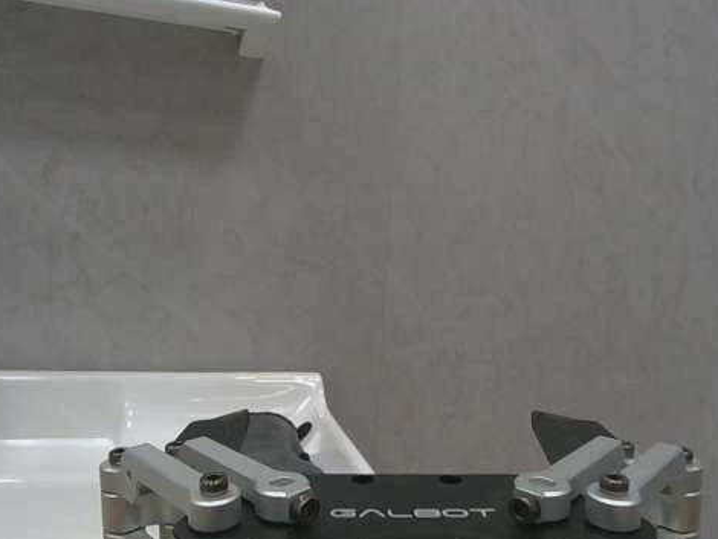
How much more remote from the camera is the spot at <697, 208> than the spot at <330, 100>, in meters? Round it. Answer: around 0.15 m
If I'm looking through this camera, how far away is the spot at <550, 176>, in meters? Round it. Answer: around 0.79 m
Give me the range from the camera to the spot at <485, 89>. Measure in meters. Round it. Answer: around 0.76 m
How far away does the spot at <468, 113> sit from the point where this was shot, in meters? Round it. Answer: around 0.76 m
